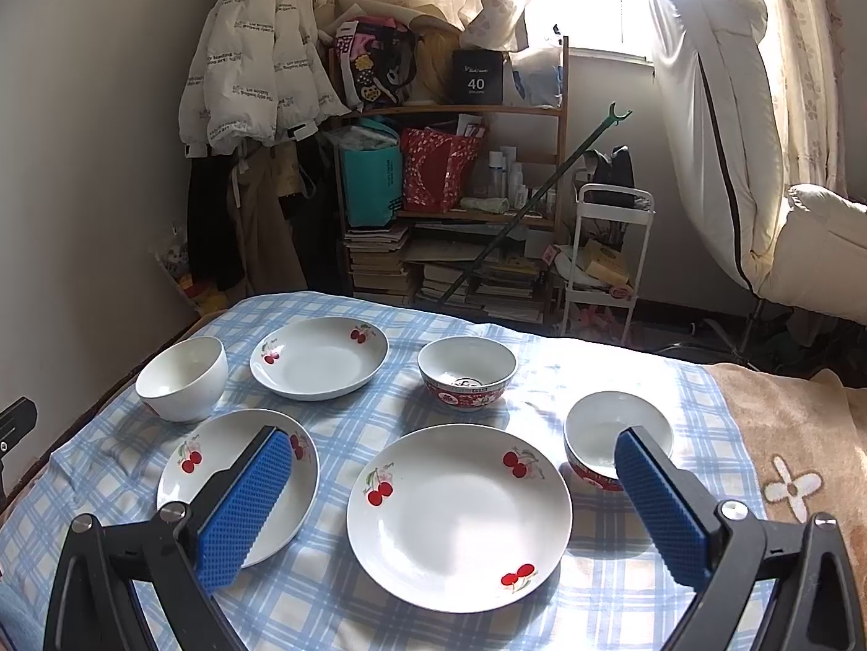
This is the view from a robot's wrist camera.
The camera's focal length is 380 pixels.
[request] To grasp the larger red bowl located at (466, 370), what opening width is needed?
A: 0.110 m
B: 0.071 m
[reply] A
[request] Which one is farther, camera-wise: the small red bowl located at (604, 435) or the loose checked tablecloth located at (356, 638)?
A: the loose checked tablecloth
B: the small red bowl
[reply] B
